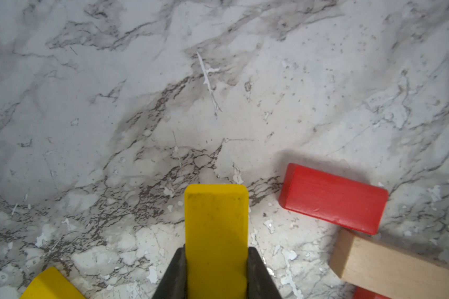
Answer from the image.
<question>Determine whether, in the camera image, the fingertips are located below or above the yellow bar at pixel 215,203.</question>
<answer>In the camera image, the fingertips are below the yellow bar at pixel 215,203.</answer>
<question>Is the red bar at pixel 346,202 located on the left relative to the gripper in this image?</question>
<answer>No.</answer>
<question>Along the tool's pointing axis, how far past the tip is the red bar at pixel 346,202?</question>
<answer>Estimated 2.8 cm.</answer>
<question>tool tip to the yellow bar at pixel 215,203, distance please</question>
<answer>Approximately 3.3 cm.</answer>
